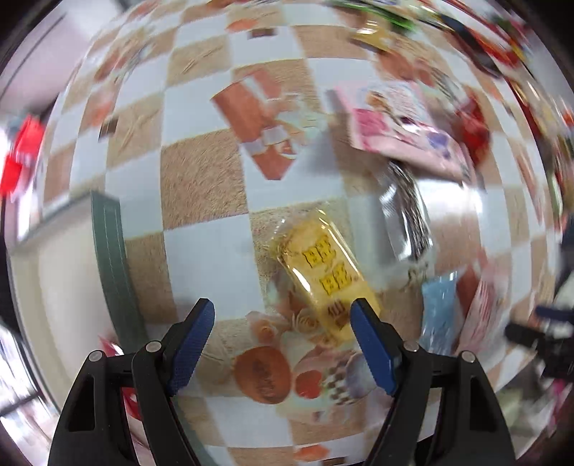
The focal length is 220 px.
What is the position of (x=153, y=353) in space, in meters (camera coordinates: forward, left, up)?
(0.059, 0.044, -0.037)

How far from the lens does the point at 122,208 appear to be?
13.0 centimetres

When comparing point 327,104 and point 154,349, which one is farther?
point 327,104

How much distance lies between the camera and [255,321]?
0.13 m

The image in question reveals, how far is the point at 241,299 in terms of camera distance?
0.420ft

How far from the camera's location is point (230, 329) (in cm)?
12.8

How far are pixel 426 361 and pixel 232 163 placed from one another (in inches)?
5.51

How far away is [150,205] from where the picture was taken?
5.10 inches

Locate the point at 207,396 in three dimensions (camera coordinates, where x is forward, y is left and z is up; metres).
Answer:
(0.128, 0.055, -0.112)

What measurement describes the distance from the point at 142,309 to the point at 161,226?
0.200 feet

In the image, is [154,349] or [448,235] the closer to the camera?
[154,349]

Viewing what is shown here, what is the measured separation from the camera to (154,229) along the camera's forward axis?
12.9 cm

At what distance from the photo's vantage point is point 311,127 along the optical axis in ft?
0.42

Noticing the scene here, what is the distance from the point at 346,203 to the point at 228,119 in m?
0.10

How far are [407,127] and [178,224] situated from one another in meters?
0.17

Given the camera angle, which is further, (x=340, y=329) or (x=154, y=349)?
(x=340, y=329)

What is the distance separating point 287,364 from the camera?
12.7cm

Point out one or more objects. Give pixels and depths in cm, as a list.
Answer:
- yellow wafer pack (323, 272): 11.3 cm
